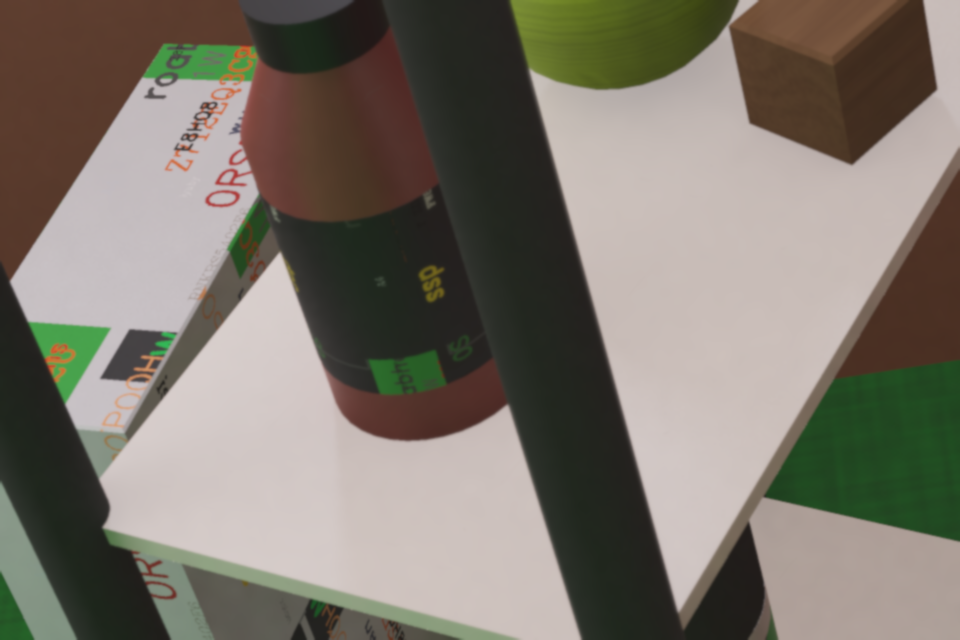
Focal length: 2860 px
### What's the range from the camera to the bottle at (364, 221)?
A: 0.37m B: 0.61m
B

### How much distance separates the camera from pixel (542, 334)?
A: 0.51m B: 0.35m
A

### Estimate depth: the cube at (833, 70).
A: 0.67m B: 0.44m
A

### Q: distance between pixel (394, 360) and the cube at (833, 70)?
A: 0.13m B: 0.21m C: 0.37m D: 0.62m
A

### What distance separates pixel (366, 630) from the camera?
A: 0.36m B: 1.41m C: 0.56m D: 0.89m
D

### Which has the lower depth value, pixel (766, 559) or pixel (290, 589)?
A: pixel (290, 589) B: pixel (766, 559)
A

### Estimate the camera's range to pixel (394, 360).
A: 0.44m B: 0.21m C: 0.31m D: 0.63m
D

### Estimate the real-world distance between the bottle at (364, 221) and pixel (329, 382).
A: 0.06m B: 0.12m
A

